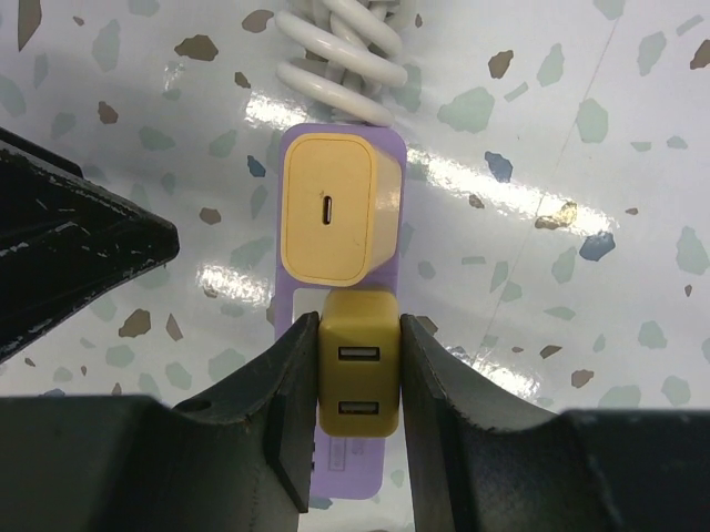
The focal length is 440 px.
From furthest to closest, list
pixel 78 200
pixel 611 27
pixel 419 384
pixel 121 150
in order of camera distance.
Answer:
pixel 121 150, pixel 611 27, pixel 78 200, pixel 419 384

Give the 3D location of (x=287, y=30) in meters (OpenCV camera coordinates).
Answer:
(-0.027, -0.085, 0.152)

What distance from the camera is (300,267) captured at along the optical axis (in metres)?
0.13

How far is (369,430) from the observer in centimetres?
13.3

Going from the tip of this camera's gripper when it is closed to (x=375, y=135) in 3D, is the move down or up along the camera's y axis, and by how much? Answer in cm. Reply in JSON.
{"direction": "up", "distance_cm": 6.8}

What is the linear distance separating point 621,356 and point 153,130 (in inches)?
9.51

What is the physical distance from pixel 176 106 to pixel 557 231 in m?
0.18

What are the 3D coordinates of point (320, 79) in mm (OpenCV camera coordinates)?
(-15, -68, 153)

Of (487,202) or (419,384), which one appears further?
(487,202)

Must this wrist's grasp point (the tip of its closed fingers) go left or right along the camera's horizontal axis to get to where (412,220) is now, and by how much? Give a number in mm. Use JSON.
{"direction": "right", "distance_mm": 23}

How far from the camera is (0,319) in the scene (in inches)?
4.17

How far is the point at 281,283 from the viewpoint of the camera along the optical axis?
0.582 feet

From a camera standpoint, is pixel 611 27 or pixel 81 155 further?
pixel 81 155

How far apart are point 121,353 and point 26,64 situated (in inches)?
5.56

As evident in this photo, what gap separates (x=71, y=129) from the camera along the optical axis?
0.660 feet

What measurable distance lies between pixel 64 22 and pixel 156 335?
148 millimetres

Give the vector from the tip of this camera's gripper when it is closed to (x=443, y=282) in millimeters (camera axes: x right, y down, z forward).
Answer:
(38, -14, 53)

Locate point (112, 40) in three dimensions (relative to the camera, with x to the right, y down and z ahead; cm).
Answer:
(-11.2, -10.4, 19.2)

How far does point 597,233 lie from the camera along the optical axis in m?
0.19

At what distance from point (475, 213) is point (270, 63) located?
0.11 meters

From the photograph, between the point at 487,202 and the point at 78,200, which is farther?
the point at 487,202

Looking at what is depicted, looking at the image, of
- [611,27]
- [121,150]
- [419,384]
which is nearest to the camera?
[419,384]

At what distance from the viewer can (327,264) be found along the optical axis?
0.12 meters

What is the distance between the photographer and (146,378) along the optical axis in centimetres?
22.2

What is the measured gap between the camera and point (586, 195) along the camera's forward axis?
19.1 cm

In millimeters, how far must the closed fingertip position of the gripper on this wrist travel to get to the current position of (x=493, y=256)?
82

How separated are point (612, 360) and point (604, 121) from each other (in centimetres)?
10.9
